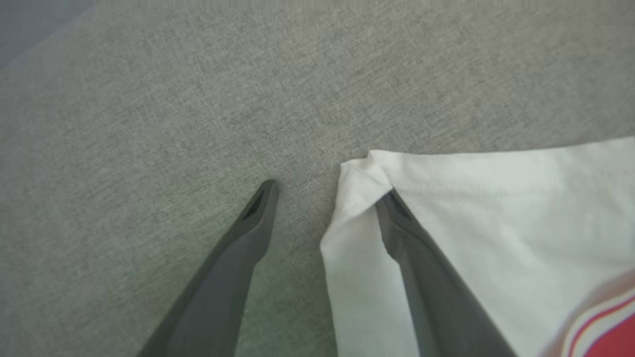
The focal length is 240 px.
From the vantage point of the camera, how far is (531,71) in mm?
88

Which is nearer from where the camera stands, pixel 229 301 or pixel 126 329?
pixel 229 301

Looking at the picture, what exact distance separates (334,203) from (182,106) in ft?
0.220

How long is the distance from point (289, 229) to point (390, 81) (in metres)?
0.066

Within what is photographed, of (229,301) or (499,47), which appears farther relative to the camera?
(499,47)

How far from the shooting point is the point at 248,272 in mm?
74

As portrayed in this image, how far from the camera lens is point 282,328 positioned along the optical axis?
85mm

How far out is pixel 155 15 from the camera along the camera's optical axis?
95mm

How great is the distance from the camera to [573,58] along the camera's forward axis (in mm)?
88

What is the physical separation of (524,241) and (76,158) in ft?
0.556

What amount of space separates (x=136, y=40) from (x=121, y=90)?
21 mm

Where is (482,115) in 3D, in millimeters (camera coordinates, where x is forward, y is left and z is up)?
(87, -60, 20)

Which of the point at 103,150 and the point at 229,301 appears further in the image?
the point at 103,150

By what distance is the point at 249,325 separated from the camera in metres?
0.085

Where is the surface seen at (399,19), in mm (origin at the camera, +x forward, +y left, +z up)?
(91, -31, 57)

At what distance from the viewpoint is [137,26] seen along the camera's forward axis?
9.4cm

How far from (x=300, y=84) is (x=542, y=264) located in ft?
0.361

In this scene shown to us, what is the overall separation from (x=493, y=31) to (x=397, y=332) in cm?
11.9

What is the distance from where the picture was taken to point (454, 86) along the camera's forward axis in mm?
88

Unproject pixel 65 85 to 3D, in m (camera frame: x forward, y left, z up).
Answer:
(0.093, 0.102, 0.034)

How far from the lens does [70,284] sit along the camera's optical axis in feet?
0.284
